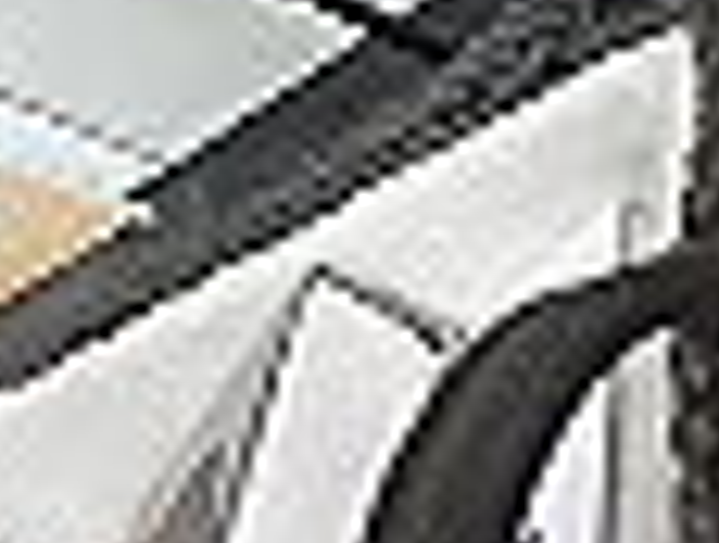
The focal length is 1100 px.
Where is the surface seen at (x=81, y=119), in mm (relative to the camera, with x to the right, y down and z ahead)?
(-500, -273, 1933)

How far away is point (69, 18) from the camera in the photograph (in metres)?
1.675

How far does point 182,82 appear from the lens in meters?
1.827

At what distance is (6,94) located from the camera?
186.5cm

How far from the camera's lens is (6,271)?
283.7 cm

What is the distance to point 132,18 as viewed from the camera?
1.677m

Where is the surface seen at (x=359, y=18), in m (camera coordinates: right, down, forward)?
(-0.002, -0.240, 1.051)

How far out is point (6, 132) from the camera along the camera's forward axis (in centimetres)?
195.3

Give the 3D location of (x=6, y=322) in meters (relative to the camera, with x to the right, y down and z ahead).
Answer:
(-0.888, 0.131, 2.691)

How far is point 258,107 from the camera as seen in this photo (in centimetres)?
189.8

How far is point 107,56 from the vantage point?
176.7 centimetres

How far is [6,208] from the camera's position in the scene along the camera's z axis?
299.1cm
